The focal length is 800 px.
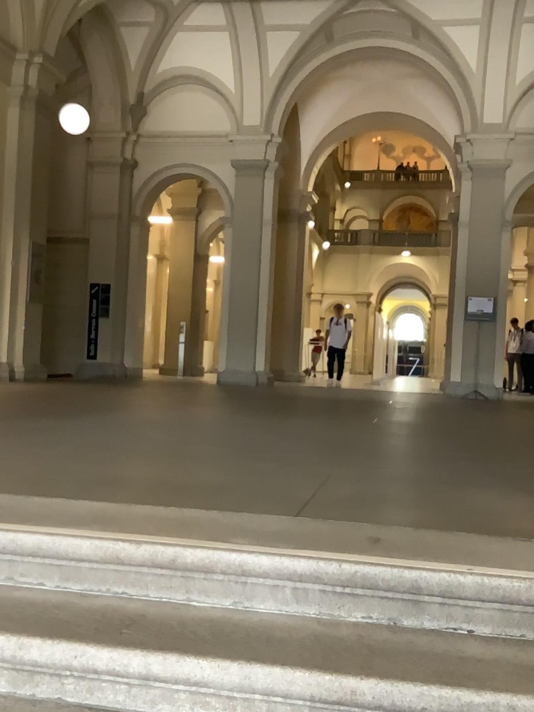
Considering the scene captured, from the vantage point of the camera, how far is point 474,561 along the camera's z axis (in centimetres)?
194

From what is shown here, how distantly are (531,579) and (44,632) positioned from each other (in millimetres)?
1099

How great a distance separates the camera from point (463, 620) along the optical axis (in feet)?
6.04

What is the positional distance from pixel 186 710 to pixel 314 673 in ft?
0.92

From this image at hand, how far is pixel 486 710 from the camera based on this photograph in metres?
1.54

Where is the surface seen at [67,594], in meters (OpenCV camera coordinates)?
(-0.48, 0.57, 1.93)

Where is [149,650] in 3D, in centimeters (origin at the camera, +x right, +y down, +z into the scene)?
(-24, 61, 167)

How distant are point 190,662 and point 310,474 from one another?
1.56 meters

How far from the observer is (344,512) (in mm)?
2465

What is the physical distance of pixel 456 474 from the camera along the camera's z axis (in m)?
3.29

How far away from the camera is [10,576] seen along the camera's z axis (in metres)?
2.04

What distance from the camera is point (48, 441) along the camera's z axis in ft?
12.5

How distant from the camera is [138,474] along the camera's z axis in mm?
2970

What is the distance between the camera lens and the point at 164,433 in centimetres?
431

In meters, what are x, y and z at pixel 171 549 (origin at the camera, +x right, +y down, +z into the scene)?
(-0.23, 0.48, 1.98)
